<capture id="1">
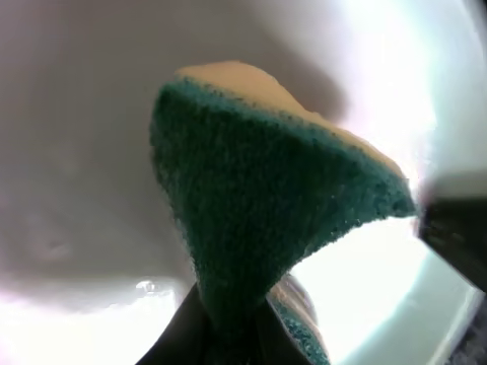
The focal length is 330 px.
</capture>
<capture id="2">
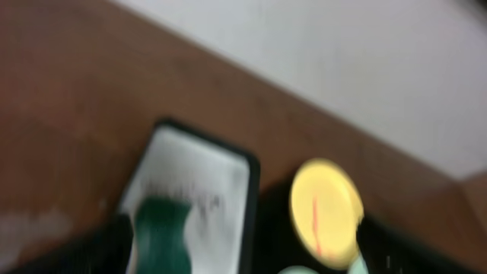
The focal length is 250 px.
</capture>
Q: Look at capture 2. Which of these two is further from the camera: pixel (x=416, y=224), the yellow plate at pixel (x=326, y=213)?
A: From the camera's viewpoint, the farther of pixel (x=416, y=224) and the yellow plate at pixel (x=326, y=213) is pixel (x=416, y=224).
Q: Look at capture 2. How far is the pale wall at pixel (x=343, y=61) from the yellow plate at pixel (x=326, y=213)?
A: As the crow flies, the pale wall at pixel (x=343, y=61) to the yellow plate at pixel (x=326, y=213) is 364 millimetres.
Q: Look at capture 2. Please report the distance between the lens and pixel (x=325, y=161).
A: From the lens, pixel (x=325, y=161) is about 597 millimetres away.
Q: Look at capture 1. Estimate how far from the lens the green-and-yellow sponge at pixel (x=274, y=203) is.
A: The depth of the green-and-yellow sponge at pixel (x=274, y=203) is 76 millimetres.
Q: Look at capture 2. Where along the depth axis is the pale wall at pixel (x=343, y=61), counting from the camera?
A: Looking through the camera, the pale wall at pixel (x=343, y=61) is about 602 millimetres away.
